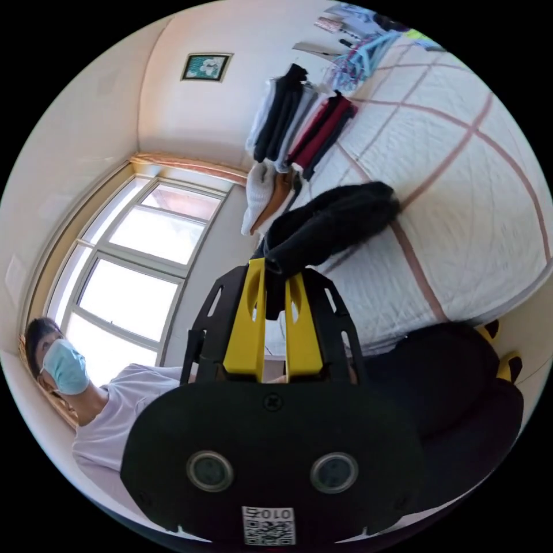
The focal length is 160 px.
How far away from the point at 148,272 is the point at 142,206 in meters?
0.958

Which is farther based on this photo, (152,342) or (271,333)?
(152,342)

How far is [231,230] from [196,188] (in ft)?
3.768

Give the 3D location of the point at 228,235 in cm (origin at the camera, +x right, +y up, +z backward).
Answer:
(-49.8, 49.0, -162.6)

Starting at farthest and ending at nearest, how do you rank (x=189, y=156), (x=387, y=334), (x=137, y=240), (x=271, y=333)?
1. (x=189, y=156)
2. (x=137, y=240)
3. (x=271, y=333)
4. (x=387, y=334)

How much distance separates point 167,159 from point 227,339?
8.618ft

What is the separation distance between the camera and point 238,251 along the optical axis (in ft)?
5.158

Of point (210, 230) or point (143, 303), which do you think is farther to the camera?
point (210, 230)

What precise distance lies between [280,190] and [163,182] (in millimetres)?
2350

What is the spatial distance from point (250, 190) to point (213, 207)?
1.718 meters

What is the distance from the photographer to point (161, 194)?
1.792 metres

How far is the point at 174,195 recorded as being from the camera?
189.8 centimetres

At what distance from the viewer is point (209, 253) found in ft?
4.857

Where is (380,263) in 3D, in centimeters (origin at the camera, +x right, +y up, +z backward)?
(14.8, 2.5, -19.8)

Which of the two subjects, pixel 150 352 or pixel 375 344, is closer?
pixel 375 344

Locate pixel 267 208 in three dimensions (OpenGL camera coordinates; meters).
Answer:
(-0.038, 0.356, -0.737)

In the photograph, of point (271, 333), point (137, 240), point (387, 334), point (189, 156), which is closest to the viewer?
point (387, 334)

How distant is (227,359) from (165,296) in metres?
1.611

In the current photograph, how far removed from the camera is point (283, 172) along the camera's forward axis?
57.8 centimetres

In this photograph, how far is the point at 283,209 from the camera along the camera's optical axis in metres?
0.743

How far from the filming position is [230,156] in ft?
5.965

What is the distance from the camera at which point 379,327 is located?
0.212m

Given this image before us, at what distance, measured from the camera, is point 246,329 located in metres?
0.074
